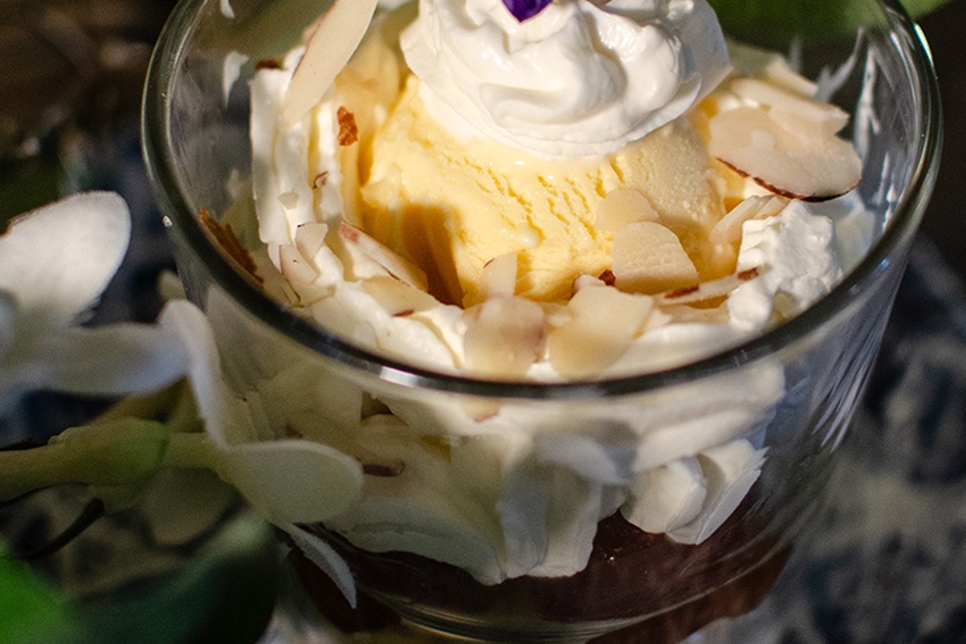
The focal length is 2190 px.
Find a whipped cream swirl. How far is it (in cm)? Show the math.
Pixel: (563, 54)
Opposite edges: (406, 54), (726, 51)
Size in the image = √((726 - 406)² + (54 - 51)²) = 320 px
Real size ≈ 3.3 cm
Distance from the camera = focal length × real size / size in the image = 2190 × 3.3 / 320 = 22.6 cm
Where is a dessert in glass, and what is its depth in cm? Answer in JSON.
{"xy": [549, 270], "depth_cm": 22.8}
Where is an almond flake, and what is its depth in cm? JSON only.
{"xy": [331, 44], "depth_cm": 23.1}
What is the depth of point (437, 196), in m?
0.231
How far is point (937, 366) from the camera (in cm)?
30.3
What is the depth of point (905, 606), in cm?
27.9
